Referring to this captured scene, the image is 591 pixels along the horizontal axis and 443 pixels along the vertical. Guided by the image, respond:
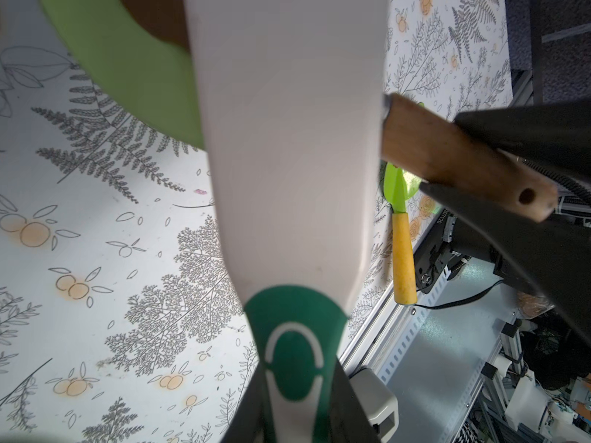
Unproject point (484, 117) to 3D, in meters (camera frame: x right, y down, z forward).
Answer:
(0.064, -0.033, 0.085)

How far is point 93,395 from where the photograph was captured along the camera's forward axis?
0.535ft

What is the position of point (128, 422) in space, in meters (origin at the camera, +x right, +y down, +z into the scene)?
(-0.120, 0.135, 0.178)

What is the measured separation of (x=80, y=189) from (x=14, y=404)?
12.2 cm

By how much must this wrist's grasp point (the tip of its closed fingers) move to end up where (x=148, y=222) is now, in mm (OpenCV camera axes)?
(-95, -50, 65)

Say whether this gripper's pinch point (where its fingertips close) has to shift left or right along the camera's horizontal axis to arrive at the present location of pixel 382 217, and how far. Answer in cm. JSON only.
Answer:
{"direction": "right", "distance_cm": 10.1}

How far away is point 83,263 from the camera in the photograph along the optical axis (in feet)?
0.480

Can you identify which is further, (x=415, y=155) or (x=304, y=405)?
(x=415, y=155)

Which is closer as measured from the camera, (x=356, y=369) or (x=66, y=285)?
(x=66, y=285)

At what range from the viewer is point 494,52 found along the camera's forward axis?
35.3 centimetres

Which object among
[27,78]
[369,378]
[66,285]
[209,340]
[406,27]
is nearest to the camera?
[27,78]

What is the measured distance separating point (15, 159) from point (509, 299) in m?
0.877

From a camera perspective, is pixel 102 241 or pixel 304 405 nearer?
pixel 304 405

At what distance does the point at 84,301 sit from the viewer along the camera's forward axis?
150mm

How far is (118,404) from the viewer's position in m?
0.173

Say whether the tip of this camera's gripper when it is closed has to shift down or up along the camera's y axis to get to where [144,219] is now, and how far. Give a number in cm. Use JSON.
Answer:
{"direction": "up", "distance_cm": 5.1}

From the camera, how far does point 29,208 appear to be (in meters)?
0.129

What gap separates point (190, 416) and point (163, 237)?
5.72 inches

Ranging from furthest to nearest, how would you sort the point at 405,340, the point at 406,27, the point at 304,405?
the point at 405,340 → the point at 406,27 → the point at 304,405

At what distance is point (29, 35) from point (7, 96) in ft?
0.094

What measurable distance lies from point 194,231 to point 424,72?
290 mm

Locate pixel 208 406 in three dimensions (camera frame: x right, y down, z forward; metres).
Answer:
(-0.074, 0.147, 0.212)

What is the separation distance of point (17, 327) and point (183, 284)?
8.4 centimetres

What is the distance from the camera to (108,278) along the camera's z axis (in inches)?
6.09

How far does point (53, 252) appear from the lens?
13.8 centimetres

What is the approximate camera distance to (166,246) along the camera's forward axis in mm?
169

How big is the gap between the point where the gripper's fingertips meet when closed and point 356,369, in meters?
0.277
